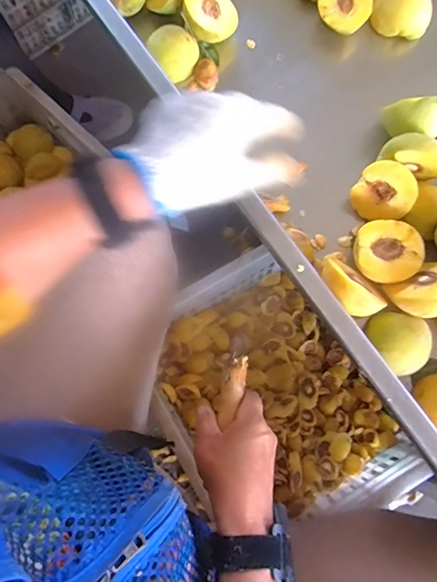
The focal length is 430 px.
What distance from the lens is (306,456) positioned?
0.620 metres

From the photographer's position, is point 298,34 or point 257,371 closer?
point 298,34

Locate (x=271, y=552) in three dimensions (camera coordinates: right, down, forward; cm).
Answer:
(3.8, 18.7, 30.6)

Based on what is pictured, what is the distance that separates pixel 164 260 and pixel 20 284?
0.175 metres

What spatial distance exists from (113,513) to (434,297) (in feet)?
1.033

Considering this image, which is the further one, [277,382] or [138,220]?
[277,382]

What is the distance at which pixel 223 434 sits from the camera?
35.7 centimetres

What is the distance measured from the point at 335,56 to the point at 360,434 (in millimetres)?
530

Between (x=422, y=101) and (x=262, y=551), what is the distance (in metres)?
0.434

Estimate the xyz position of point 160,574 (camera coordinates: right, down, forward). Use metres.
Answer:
(-0.035, 0.171, 0.259)

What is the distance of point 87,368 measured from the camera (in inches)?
15.68

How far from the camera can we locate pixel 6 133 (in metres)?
0.753

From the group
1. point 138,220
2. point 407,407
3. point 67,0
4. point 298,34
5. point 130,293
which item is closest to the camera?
point 138,220

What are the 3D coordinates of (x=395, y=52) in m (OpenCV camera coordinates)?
(0.214, -0.289, 0.519)

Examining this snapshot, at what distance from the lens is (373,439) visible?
0.635m

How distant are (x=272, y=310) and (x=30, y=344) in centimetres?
40.6

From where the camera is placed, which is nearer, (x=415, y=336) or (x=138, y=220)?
(x=138, y=220)

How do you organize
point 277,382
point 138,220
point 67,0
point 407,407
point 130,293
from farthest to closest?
1. point 67,0
2. point 277,382
3. point 130,293
4. point 407,407
5. point 138,220

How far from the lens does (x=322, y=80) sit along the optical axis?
48.5 cm

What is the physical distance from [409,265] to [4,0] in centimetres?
91.2

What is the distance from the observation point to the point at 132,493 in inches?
11.34

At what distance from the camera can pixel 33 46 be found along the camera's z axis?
0.943m

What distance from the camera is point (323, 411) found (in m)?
0.648
